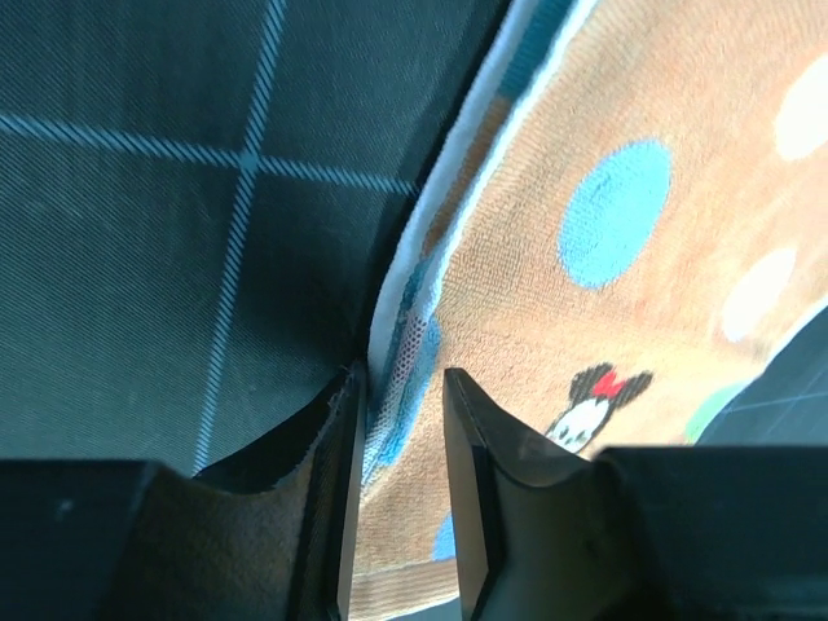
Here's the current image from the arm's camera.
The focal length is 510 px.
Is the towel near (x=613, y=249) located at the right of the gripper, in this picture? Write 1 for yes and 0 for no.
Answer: 1
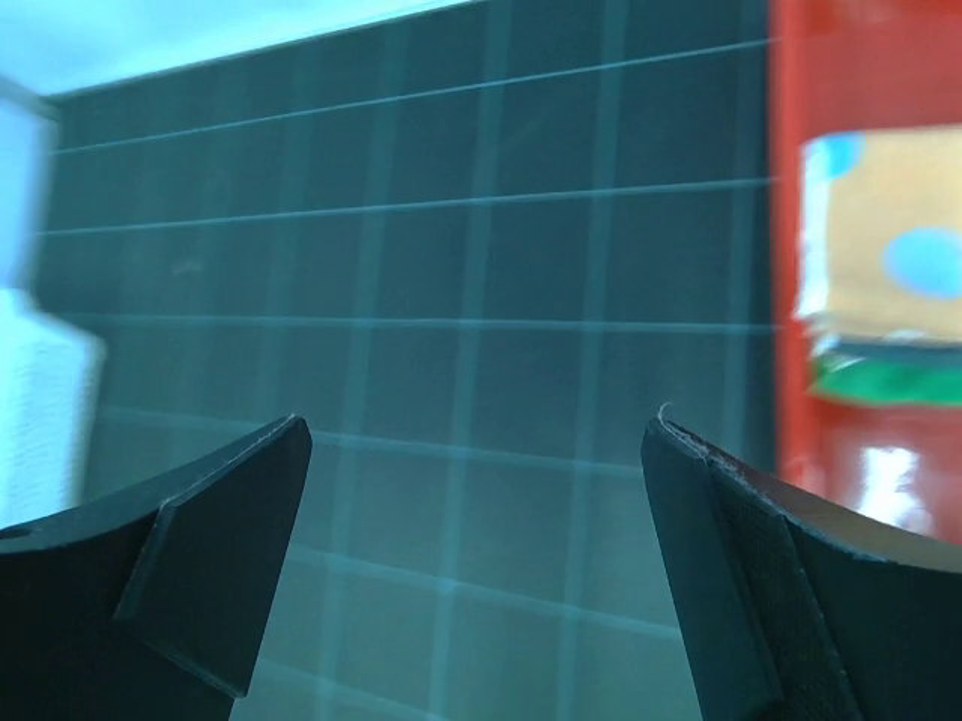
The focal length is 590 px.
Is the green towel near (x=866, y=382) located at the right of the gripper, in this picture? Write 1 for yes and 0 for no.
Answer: 1
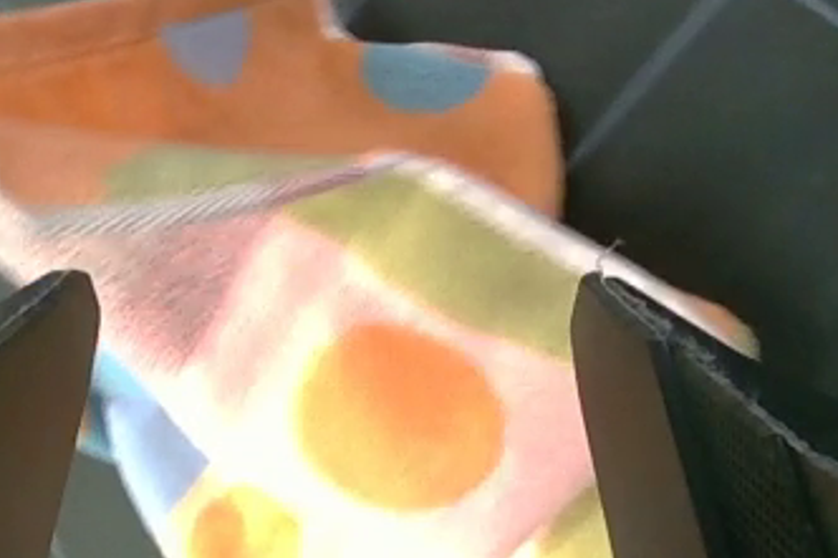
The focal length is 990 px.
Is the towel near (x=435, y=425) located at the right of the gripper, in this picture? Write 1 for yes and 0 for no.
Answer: 1
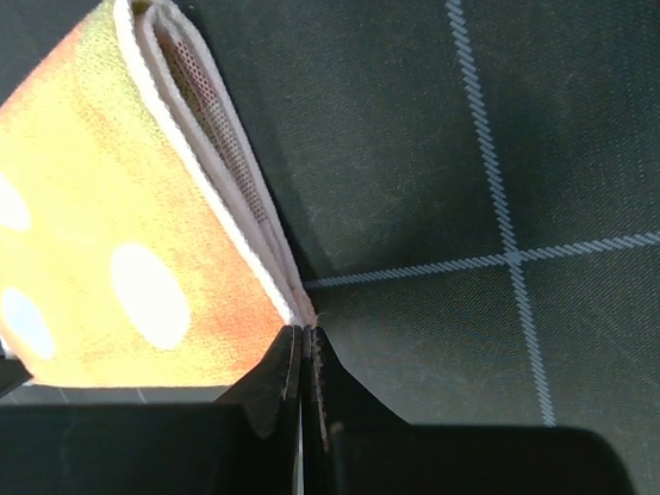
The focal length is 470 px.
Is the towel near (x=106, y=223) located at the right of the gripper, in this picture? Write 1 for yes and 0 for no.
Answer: 0
